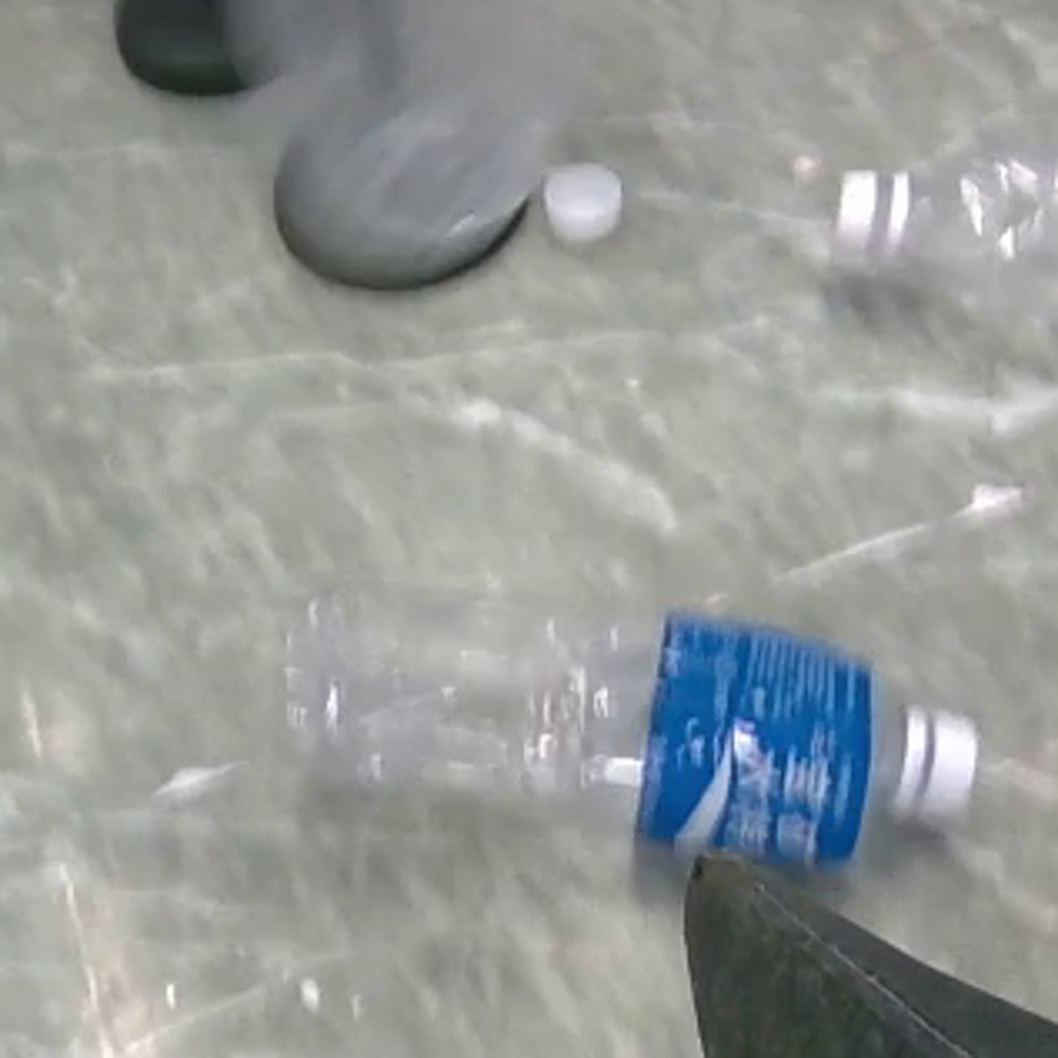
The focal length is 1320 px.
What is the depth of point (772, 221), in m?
0.535
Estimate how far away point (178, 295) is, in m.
0.561
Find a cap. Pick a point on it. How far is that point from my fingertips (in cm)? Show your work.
Where the fingertips would meet: pixel (304, 887), depth ≈ 14.9 cm
Cap: pixel (939, 779), depth ≈ 38.4 cm
Ahead = object depth - fingertip depth = 38.4 - 14.9 = 23.5 cm
Right of the fingertips ≈ 17.8 cm
Down from the fingertips ≈ -0.2 cm
Straight-line distance = √(ahead² + right² + down²) = √(23.5² + 17.8² + (-0.2)²) = 29.5 cm
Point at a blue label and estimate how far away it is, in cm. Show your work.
Pixel: (762, 745)
Edges: (652, 727), (870, 760)
Apparent size = √((870 - 652)² + (760 - 727)²) = 220 px
Real size ≈ 6.2 cm
Distance = focal length · real size / apparent size = 1320 · 6.2 / 220 = 37.2 cm
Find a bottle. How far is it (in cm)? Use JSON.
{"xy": [695, 732], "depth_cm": 38.5}
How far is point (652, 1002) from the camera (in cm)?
40.4
